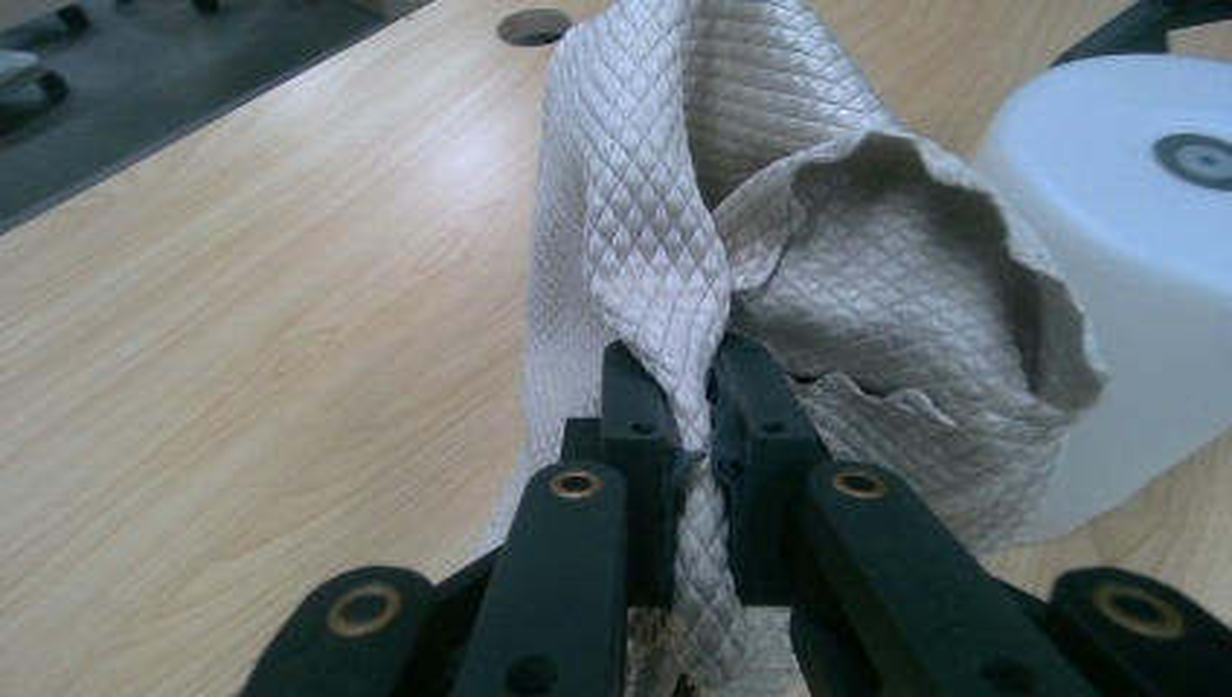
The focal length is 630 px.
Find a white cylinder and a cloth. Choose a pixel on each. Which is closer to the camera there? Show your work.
White cylinder: pixel (1149, 274), depth ≈ 12.0 cm
Cloth: pixel (684, 219), depth ≈ 9.7 cm
Depths: 9.7 < 12.0
Closer to the camera: cloth
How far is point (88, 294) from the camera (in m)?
0.288
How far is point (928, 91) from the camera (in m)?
0.350
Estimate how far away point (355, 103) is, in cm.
36.8
